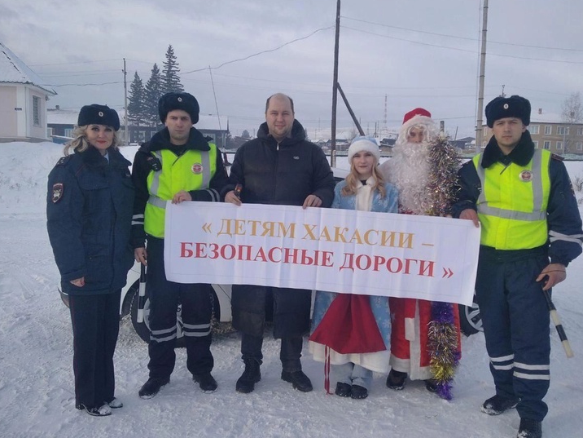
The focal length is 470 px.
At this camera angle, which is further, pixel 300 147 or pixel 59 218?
pixel 300 147

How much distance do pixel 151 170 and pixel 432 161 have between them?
2091mm

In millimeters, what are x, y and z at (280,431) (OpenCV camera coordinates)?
(-70, 1362, 3038)

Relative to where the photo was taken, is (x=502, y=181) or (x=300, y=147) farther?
(x=300, y=147)

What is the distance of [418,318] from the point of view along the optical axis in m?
3.53

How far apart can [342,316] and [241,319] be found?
799mm

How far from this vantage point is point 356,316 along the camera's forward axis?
3483mm

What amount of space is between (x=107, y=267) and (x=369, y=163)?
1.99 meters

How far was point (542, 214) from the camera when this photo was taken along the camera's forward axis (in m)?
3.03

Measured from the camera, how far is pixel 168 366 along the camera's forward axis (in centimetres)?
368

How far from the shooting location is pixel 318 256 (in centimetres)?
355

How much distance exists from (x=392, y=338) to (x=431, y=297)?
0.45m

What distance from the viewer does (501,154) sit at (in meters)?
3.17

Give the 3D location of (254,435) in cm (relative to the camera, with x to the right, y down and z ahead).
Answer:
(-23, 136, 299)

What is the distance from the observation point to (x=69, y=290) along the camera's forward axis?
311 cm

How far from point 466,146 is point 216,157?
56588 millimetres

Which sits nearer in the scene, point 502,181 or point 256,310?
point 502,181

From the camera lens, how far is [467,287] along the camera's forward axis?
335 cm

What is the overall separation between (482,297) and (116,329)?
2606 millimetres

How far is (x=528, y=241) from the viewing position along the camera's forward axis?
3029 millimetres

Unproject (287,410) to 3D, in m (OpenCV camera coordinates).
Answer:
(-0.02, 1.34, 3.32)
